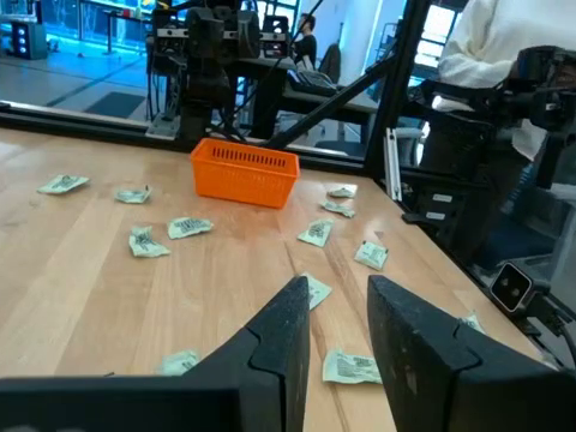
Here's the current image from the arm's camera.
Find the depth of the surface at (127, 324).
Somewhere near 12.1 inches.

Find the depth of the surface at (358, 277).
Somewhere near 17.0 inches.

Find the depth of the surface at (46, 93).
Somewhere near 163.6 inches.

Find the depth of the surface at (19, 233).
Somewhere near 15.5 inches.

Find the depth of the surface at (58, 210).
Somewhere near 17.6 inches.

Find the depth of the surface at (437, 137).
Somewhere near 34.2 inches.

